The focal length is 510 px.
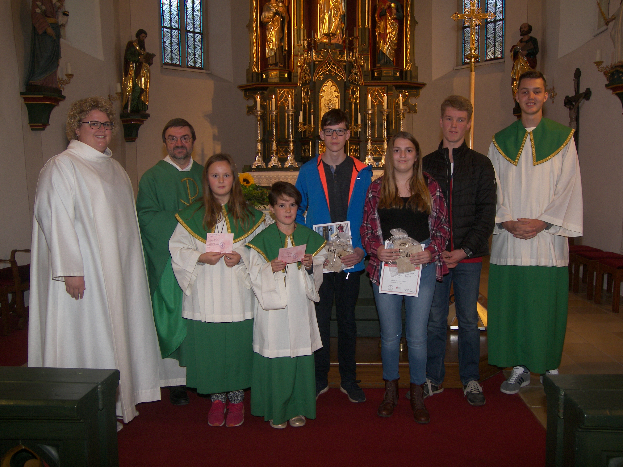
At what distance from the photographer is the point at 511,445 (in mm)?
2854

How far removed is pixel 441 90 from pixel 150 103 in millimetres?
5974

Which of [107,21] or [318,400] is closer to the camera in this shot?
[318,400]

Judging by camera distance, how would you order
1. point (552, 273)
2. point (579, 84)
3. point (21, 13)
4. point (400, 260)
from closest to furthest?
point (400, 260), point (552, 273), point (21, 13), point (579, 84)

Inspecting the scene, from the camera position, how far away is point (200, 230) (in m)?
3.04

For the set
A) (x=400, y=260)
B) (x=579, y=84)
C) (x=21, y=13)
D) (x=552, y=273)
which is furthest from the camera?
(x=579, y=84)

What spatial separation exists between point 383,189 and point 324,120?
23.6 inches

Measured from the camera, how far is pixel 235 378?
3084 millimetres

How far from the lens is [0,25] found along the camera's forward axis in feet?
18.8

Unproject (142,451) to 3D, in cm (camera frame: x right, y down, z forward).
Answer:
(-95, 122, 285)

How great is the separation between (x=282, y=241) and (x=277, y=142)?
6165 millimetres

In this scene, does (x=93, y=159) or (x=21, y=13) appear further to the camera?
(x=21, y=13)

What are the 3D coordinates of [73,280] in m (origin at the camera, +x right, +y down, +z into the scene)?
(-1.32, 0.26, 2.82)

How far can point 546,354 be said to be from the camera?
3.47 m

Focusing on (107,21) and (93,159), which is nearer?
(93,159)

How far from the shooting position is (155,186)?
3.36 metres

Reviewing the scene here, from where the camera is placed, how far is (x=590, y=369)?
4.14 m

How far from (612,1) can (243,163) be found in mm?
7191

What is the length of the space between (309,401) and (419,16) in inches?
384

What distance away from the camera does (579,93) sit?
25.8 ft

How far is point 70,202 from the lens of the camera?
2.88 meters

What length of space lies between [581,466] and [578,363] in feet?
9.07

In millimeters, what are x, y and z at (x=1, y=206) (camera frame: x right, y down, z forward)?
(-3590, -312, 5859)
